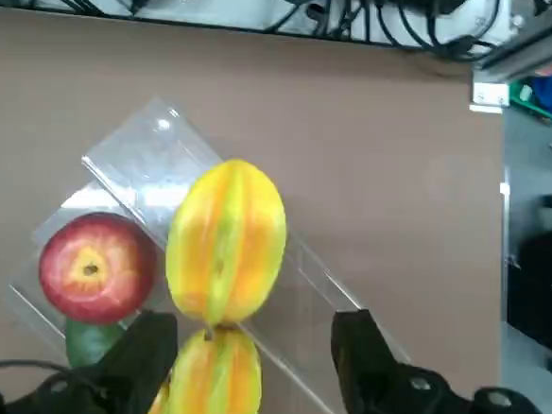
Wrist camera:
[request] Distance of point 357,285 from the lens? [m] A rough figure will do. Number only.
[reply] 0.44
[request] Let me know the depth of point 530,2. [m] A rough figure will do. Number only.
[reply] 0.50
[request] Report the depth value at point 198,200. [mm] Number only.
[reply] 219
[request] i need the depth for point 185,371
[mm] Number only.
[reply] 281
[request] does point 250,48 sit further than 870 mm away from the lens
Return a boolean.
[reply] False
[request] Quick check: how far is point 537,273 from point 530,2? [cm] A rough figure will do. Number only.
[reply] 108
